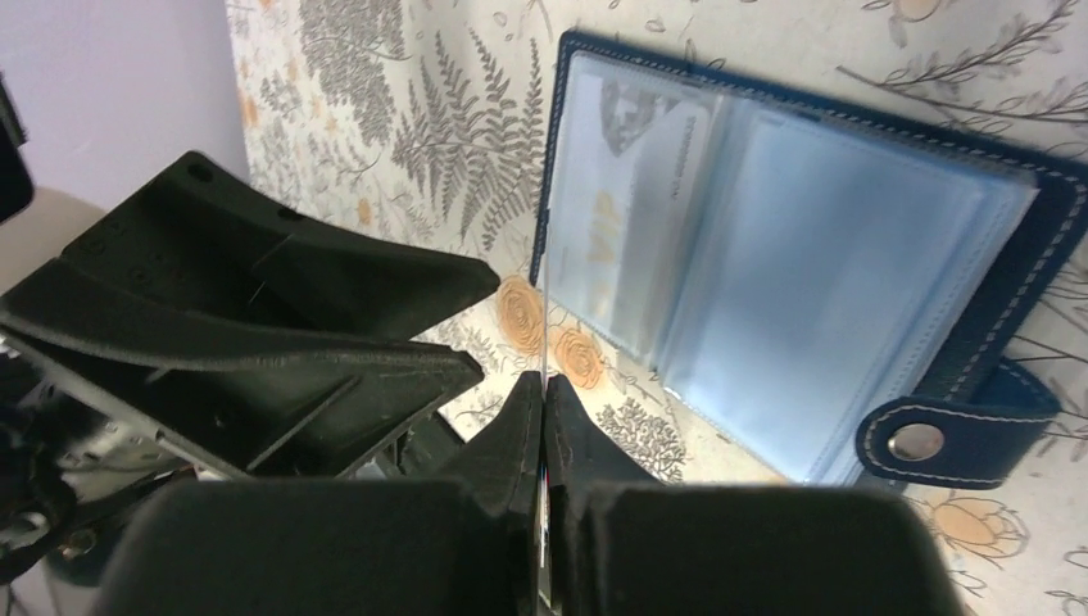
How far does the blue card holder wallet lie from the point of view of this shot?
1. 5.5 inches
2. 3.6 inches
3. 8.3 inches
1
